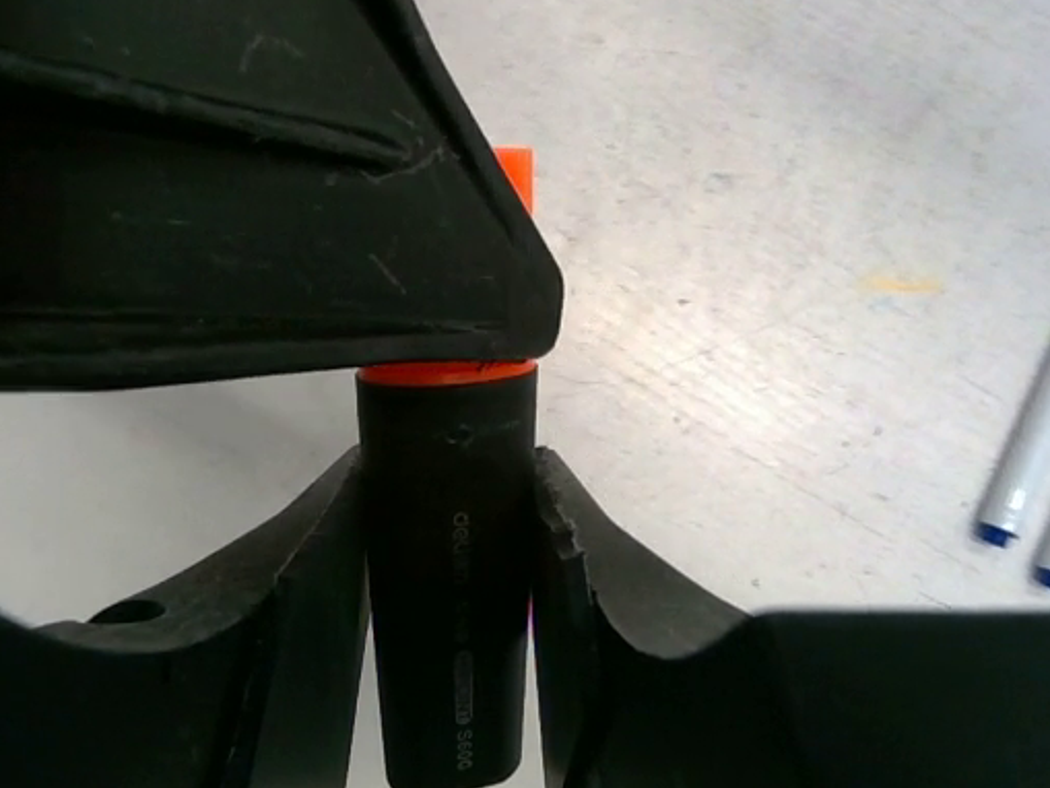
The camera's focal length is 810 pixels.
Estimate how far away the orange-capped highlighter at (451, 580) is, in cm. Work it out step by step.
True size ≈ 2.6 cm
Opposite edges: (370, 580), (527, 580)
Size in pixels = 527 - 370 = 157 px
Depth = focal length · true size / size in pixels = 810 · 2.6 / 157 = 13.4 cm
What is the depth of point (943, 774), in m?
0.031
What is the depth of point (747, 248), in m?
0.241
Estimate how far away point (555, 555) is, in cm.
10.3
